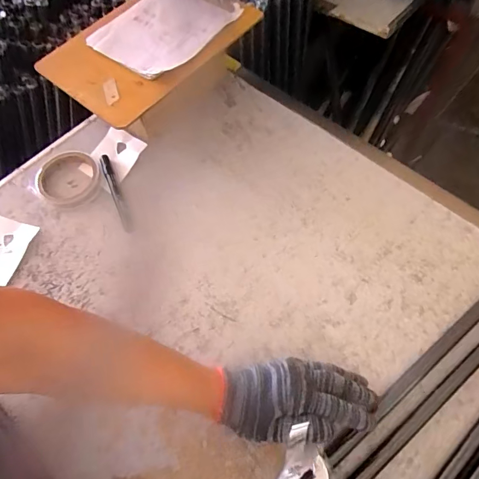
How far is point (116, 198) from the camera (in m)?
0.578
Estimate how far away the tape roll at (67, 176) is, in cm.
59.1
